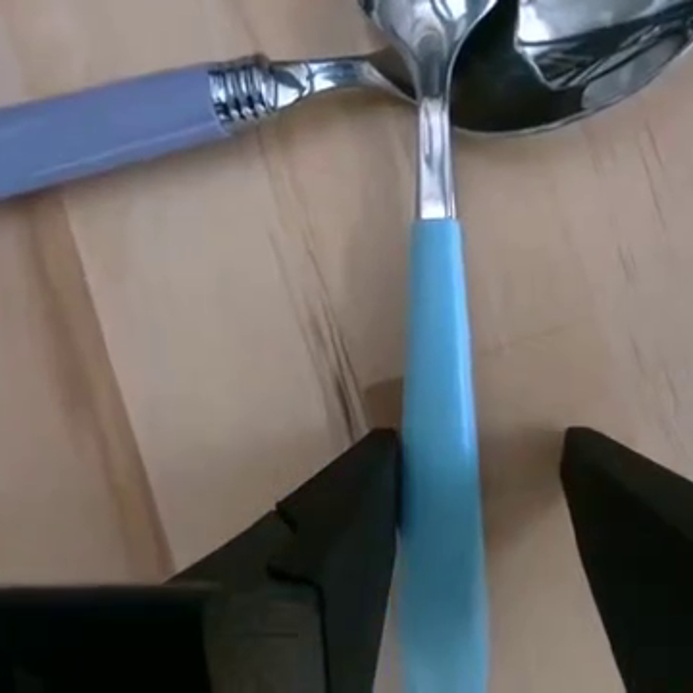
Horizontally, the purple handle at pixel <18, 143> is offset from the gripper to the left.
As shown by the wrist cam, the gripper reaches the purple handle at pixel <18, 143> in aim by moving up.
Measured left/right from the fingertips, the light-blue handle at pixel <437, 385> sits 1 cm to the left.
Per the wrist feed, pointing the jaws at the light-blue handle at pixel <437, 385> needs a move up.
